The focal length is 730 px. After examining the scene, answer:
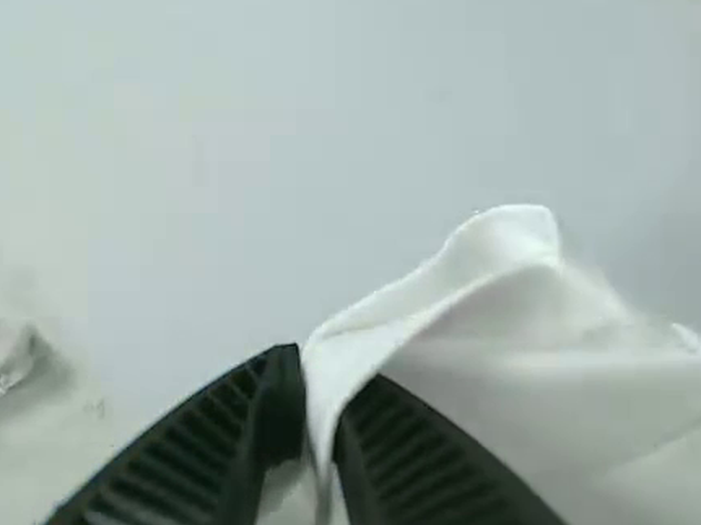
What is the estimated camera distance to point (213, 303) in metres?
0.555

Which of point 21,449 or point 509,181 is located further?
point 21,449

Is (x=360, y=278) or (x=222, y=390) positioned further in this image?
(x=360, y=278)

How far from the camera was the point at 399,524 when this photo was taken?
3.57 inches

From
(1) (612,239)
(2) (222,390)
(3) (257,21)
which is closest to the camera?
(2) (222,390)

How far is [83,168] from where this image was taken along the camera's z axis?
51.1 cm

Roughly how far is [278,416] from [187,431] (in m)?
0.019

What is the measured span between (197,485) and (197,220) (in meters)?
0.445

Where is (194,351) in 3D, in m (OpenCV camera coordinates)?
(-0.122, 0.070, 0.573)

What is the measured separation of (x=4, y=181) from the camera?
514 mm

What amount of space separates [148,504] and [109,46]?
44.3 cm

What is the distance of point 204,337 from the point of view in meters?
0.568

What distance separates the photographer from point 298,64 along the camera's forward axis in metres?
0.483

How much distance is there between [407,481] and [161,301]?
0.481 m

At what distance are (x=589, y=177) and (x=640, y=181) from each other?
0.115 feet

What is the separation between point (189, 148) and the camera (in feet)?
1.661

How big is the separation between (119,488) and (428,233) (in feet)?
1.472

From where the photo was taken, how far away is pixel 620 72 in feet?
1.591

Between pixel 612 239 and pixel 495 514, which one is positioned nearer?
pixel 495 514

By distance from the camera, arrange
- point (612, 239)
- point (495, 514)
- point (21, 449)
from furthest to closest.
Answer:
point (21, 449)
point (612, 239)
point (495, 514)

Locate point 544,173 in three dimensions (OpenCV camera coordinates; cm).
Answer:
(13.6, -6.3, 51.4)

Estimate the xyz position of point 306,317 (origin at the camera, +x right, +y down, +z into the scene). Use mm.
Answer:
(-34, 42, 561)

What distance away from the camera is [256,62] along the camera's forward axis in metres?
0.482
